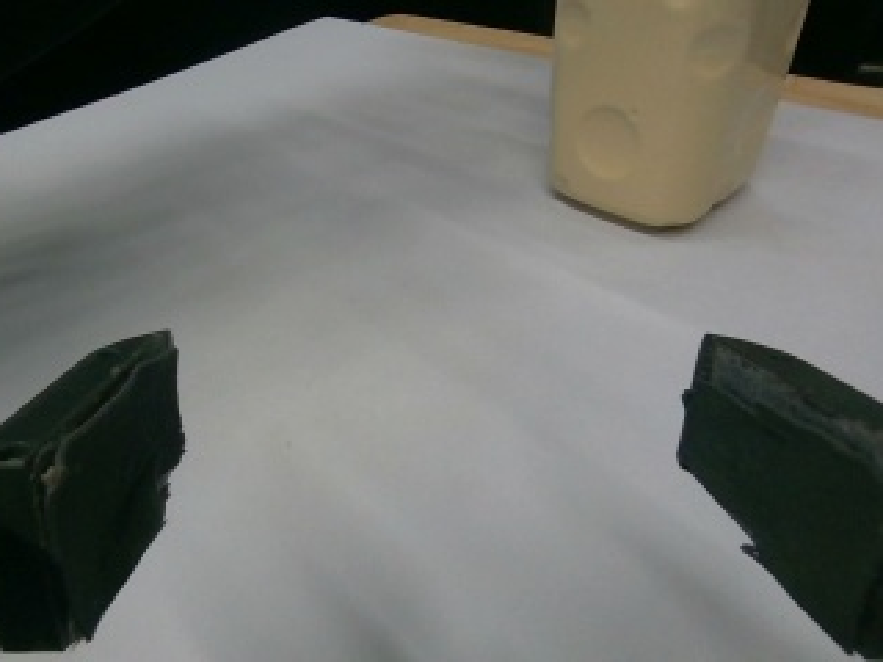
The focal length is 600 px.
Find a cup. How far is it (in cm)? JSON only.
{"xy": [669, 111], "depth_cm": 24.0}
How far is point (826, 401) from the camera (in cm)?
6.7
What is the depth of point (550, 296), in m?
0.262
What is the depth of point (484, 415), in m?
0.218
